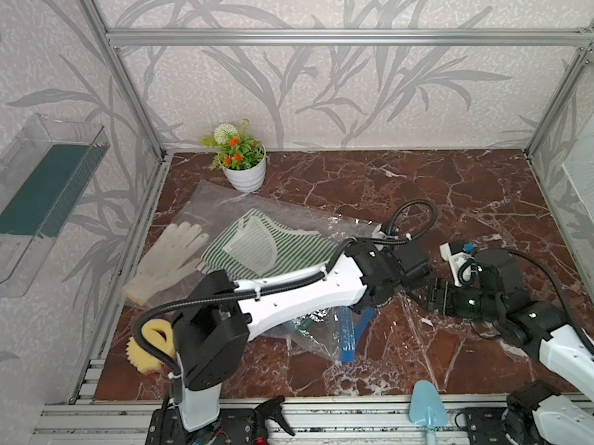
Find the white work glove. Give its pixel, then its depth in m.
(178, 242), 1.016 m
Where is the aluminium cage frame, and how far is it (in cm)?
(53, 434), 76.3 cm
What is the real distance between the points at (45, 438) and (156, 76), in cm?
84.7
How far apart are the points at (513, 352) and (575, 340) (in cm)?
34.0
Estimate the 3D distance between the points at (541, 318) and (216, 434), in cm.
61.0
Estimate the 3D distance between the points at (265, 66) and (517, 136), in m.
0.807
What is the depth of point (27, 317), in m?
0.747
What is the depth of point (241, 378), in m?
0.816
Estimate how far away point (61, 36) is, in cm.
83.7
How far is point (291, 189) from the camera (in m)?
1.138
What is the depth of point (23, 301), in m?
0.734
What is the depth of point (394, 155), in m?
1.224
